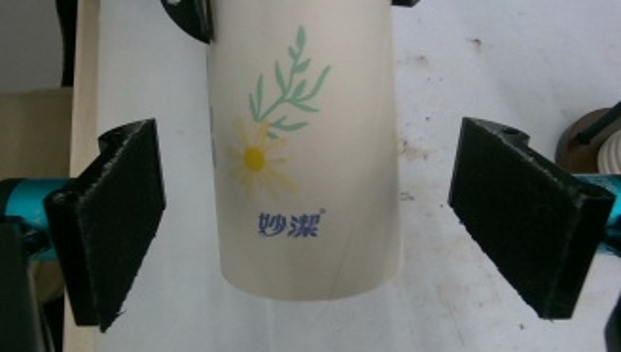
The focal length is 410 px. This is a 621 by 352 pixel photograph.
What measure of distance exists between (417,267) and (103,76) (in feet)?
0.68

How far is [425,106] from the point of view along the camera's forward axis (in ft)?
0.88

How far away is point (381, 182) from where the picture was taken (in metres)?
0.10

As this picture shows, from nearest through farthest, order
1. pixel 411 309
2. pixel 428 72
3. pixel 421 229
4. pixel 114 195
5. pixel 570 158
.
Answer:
pixel 114 195 → pixel 411 309 → pixel 421 229 → pixel 570 158 → pixel 428 72

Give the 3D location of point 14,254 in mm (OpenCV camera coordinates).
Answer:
(-45, 12, 59)

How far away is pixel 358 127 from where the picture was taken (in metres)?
0.09

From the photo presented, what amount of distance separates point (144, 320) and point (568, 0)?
38.9 cm

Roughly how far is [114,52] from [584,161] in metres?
0.29

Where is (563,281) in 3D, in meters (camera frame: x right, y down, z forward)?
(0.038, 0.016, 0.066)

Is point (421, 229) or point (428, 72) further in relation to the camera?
point (428, 72)

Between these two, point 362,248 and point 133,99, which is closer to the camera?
point 362,248

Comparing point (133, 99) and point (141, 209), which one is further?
point (133, 99)

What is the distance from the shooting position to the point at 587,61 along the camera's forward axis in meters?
0.32

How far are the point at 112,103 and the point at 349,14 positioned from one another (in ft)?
0.61

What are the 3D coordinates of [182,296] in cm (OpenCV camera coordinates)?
(-5.9, 5.6, 18.7)

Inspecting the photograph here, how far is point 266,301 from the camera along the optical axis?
19.3cm

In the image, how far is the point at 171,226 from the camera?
7.90 inches

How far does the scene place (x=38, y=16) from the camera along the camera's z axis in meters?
0.99

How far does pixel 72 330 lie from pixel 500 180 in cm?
17.8

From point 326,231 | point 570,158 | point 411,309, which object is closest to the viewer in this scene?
point 326,231

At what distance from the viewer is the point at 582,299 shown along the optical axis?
22.4cm

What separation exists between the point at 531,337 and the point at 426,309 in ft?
0.17

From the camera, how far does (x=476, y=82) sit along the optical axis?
0.28 meters
